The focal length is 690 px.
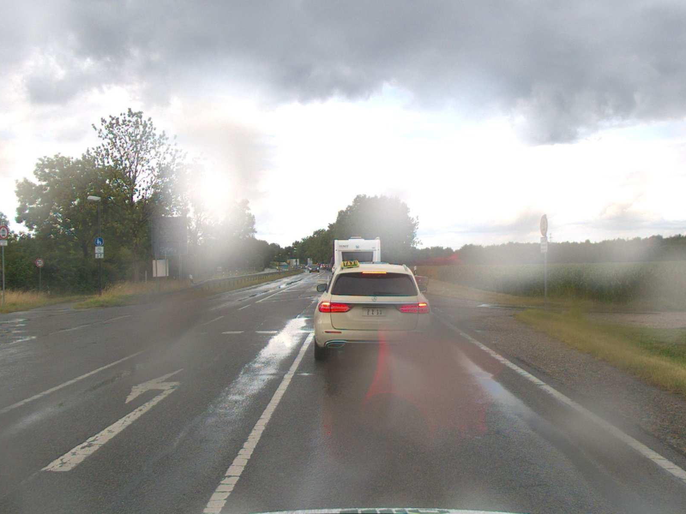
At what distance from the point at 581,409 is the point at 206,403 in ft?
12.7

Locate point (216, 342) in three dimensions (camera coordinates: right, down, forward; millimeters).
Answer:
(-2386, 1544, 13105)

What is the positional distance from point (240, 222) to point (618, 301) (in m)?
45.0

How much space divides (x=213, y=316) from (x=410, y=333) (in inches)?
484

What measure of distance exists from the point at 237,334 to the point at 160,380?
19.2ft

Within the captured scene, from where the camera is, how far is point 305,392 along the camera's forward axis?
310 inches

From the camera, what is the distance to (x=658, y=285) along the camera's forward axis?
98.7ft

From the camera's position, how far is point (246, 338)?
13.9m

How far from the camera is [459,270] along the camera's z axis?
65813mm

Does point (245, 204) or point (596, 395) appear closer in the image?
point (596, 395)

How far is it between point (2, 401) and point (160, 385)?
67.9 inches

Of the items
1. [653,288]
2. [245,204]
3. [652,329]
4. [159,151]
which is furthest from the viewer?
[245,204]

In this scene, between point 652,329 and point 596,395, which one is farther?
point 652,329

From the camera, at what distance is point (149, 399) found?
24.6 ft

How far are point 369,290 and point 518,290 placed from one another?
116 feet

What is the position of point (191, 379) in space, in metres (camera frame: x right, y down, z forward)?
(-1.93, 1.49, 8.87)

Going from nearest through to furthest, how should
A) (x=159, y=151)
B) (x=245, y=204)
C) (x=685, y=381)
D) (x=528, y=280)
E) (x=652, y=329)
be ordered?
(x=685, y=381) < (x=652, y=329) < (x=528, y=280) < (x=159, y=151) < (x=245, y=204)

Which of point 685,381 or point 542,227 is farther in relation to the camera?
point 542,227

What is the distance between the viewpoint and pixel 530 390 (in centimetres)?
791

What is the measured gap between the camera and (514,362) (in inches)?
408

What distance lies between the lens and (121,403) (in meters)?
7.31

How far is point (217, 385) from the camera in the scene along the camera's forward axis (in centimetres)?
837

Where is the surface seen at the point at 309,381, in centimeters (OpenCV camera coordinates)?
(-42, 151, 887)
